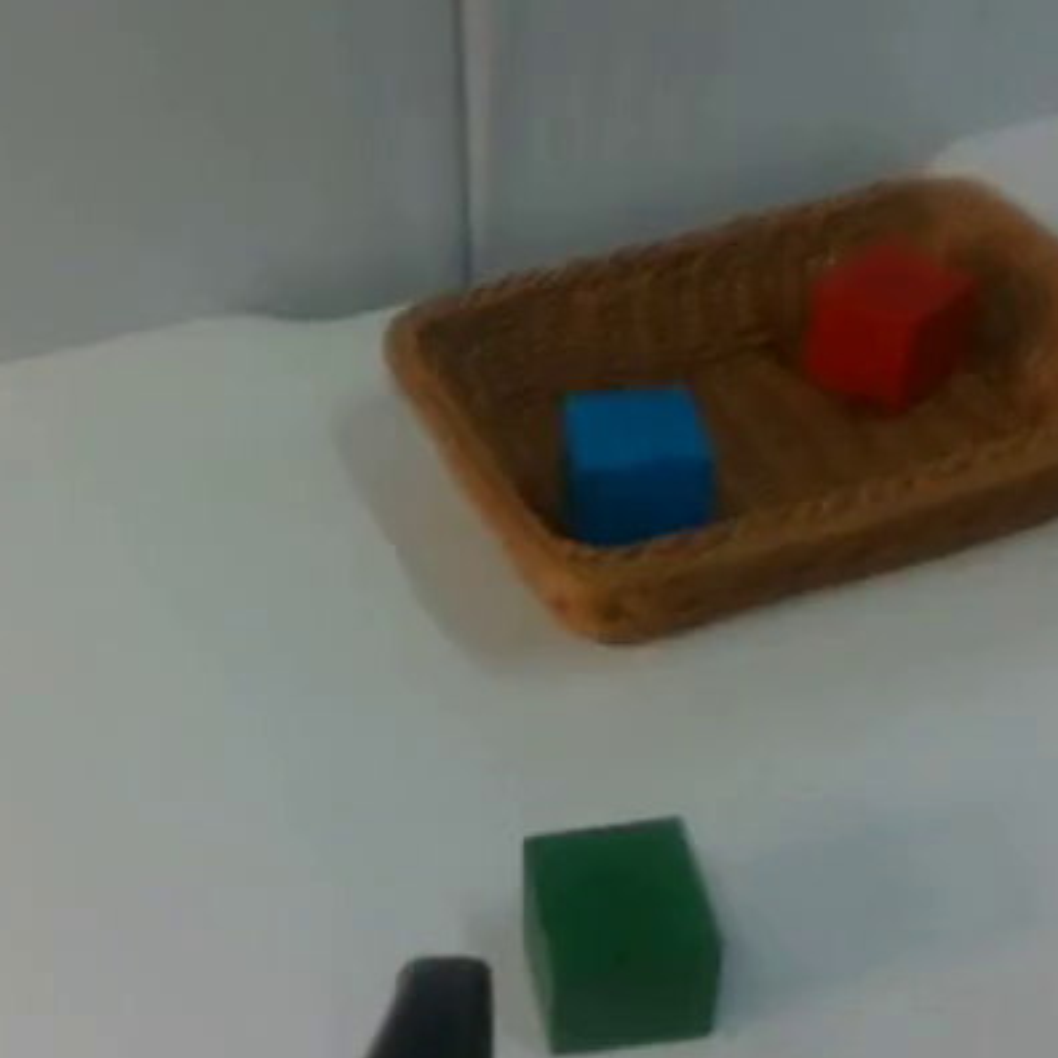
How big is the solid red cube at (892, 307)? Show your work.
Physical size ≈ 6.8 cm
Endpoints: (866, 401), (909, 247)
Apparent size = √((909 - 866)² + (401 - 247)²) = 160 px
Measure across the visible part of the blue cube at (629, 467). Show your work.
Physical size ≈ 5.4 cm
Endpoints: (567, 470), (714, 463)
Apparent size = √((714 - 567)² + (470 - 463)²) = 147 px
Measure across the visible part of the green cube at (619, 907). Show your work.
Physical size ≈ 6.3 cm
Endpoints: (609, 829), (637, 1044)
Apparent size = √((637 - 609)² + (1044 - 829)²) = 217 px
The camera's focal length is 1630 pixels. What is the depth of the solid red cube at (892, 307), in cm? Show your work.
Depth = focal length × physical size / apparent size = 1630 × 6.8 / 160 = 69.3 cm
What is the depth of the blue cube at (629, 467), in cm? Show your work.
Depth = focal length × physical size / apparent size = 1630 × 5.4 / 147 = 59.9 cm
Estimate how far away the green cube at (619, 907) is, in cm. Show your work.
Depth = focal length × physical size / apparent size = 1630 × 6.3 / 217 = 47.3 cm
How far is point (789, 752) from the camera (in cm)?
57.6
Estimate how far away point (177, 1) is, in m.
0.698
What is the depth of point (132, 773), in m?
0.577
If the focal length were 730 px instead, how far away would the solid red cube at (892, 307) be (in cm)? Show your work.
Depth = focal length × physical size / apparent size = 730 × 6.8 / 160 = 31.0 cm
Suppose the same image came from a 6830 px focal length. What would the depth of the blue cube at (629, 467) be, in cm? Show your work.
Depth = focal length × physical size / apparent size = 6830 × 5.4 / 147 = 250.9 cm
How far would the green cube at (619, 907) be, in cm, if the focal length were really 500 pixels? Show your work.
Depth = focal length × physical size / apparent size = 500 × 6.3 / 217 = 14.5 cm
